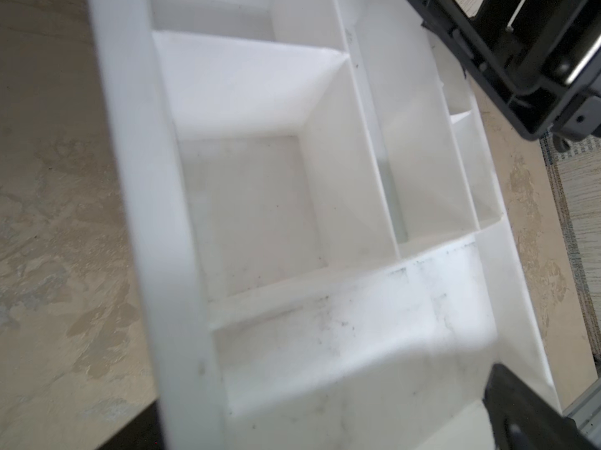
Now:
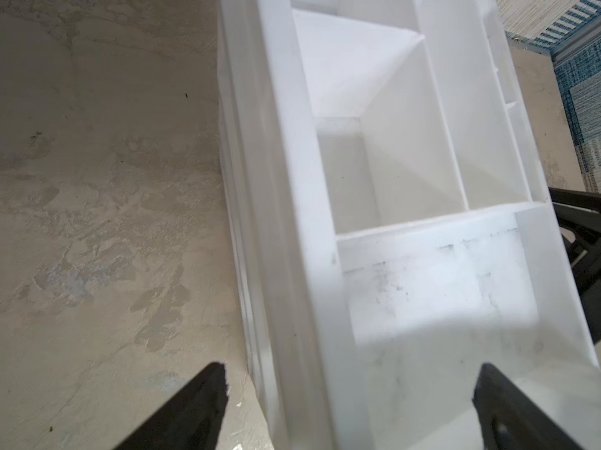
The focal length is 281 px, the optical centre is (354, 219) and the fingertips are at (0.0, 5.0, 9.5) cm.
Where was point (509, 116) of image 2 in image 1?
[455, 132]
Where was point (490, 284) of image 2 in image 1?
[445, 305]
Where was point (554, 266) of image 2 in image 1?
[511, 282]
